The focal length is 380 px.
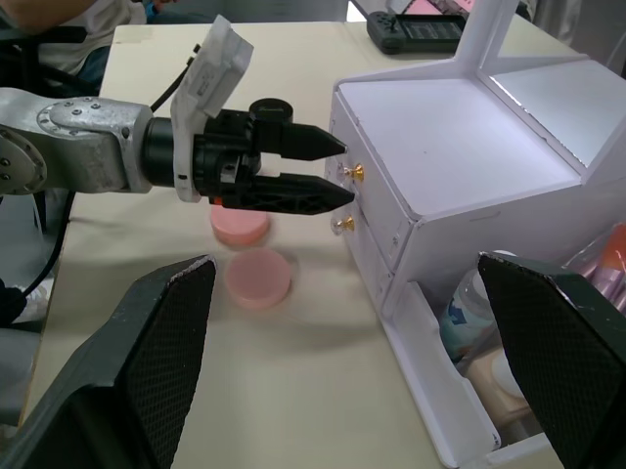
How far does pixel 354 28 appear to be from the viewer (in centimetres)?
67.8

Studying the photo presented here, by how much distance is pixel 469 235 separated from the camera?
22.9cm

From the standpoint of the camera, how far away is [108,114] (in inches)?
9.37

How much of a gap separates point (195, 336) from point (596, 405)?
75 mm

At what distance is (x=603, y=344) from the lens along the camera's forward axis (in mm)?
61

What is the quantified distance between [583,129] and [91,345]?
1.039ft

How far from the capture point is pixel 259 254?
32.6 cm

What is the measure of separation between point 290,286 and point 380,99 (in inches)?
6.52

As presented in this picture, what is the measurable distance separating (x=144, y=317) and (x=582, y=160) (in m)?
0.270

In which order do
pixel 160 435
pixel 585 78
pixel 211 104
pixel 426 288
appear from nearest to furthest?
pixel 160 435 < pixel 211 104 < pixel 426 288 < pixel 585 78

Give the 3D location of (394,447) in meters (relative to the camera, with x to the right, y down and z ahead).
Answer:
(0.051, 0.140, 0.247)

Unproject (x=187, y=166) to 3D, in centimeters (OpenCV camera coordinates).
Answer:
(-8.0, -4.0, 24.1)

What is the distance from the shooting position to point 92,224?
350 mm

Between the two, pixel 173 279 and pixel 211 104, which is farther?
pixel 211 104

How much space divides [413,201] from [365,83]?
0.438ft

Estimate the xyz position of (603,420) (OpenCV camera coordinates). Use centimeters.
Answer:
(4.6, 3.0, 6.1)

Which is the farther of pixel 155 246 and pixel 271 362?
pixel 155 246

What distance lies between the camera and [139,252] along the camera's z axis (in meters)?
0.333

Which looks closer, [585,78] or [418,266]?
[418,266]

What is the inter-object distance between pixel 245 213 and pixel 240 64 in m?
0.165

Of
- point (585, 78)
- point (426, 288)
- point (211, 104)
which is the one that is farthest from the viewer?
point (585, 78)

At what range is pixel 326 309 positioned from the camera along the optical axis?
1.015ft

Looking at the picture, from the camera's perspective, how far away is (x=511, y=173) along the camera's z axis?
242 mm
